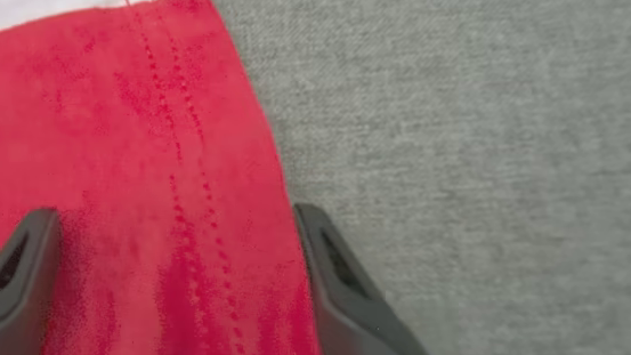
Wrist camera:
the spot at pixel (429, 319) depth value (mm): 97
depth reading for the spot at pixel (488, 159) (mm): 107
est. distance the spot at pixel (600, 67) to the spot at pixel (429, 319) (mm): 57
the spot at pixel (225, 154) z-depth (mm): 100
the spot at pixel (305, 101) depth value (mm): 108
